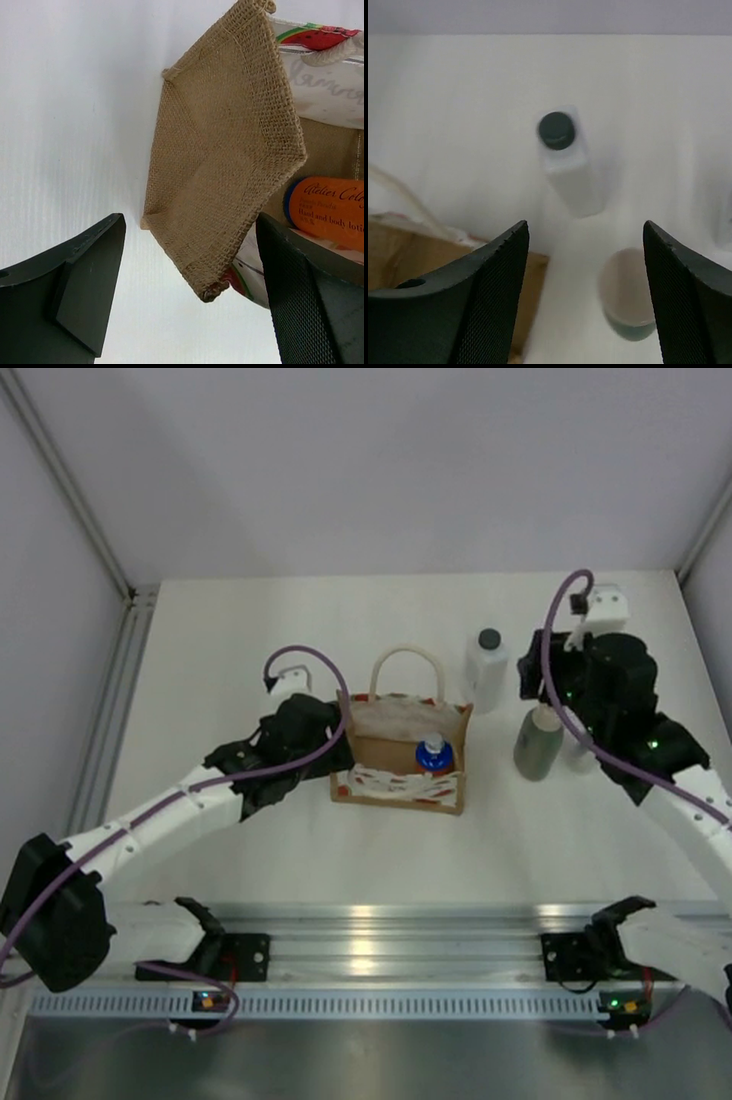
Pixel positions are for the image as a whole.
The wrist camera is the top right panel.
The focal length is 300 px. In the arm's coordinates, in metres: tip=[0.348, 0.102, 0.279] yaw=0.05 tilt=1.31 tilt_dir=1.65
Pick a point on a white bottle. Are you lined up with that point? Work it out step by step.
White bottle: at (570, 162)
Going straight down, the gripper lands at: (611, 284)
Gap right in the picture ~ -0.027 m
Gap up in the picture ~ 0.091 m
Picture right, in the arm's axes = (cos(yaw), sin(yaw)) = (cos(0.05), sin(0.05)) = (0.999, 0.050)
Picture up, in the arm's axes = (-sin(yaw), cos(yaw)) = (-0.050, 0.999)
Move = gap right * picture right + gap up * picture up = -0.027 * (0.999, 0.050) + 0.091 * (-0.050, 0.999) = (-0.032, 0.090) m
Goal = tip + move = (0.348, 0.102) + (-0.032, 0.090) = (0.316, 0.192) m
Length of the move = sqrt((-0.032)**2 + 0.090**2) = 0.096 m
Lined up (within 0.02 m)? 0.096 >= 0.02, so no
